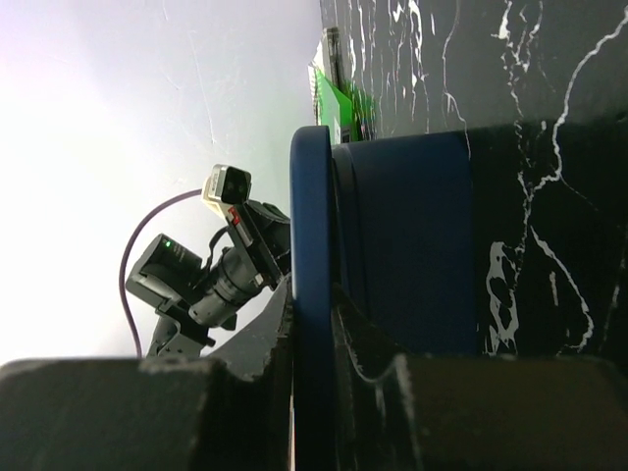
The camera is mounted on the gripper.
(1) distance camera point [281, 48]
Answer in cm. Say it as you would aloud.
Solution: sixty-five centimetres
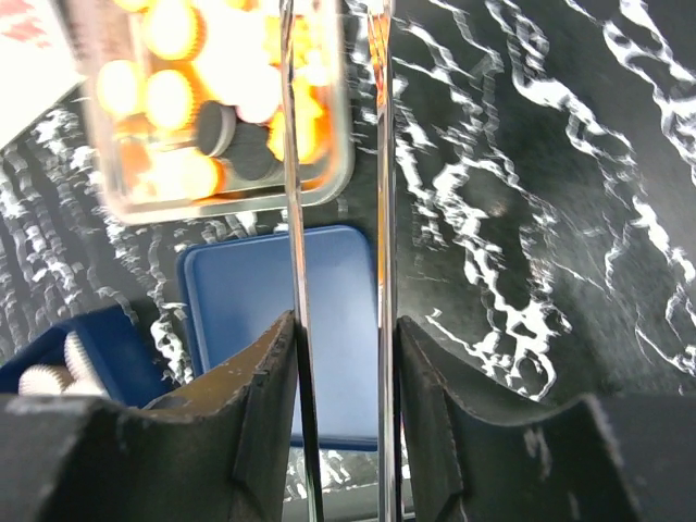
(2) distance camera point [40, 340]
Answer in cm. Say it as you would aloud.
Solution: forty-one centimetres
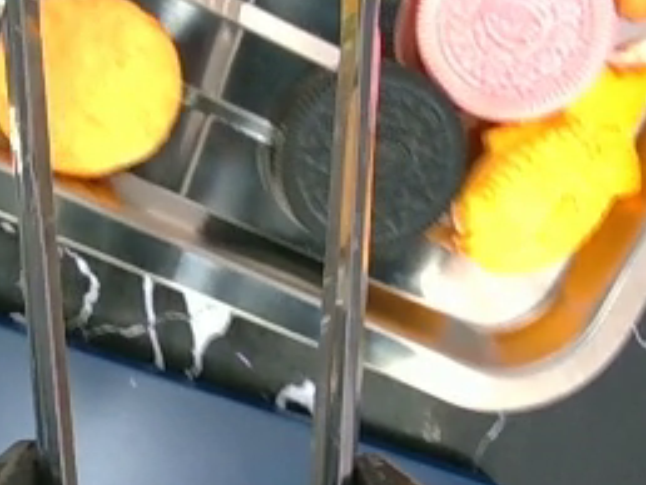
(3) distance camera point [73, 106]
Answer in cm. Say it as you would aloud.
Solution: twenty-two centimetres
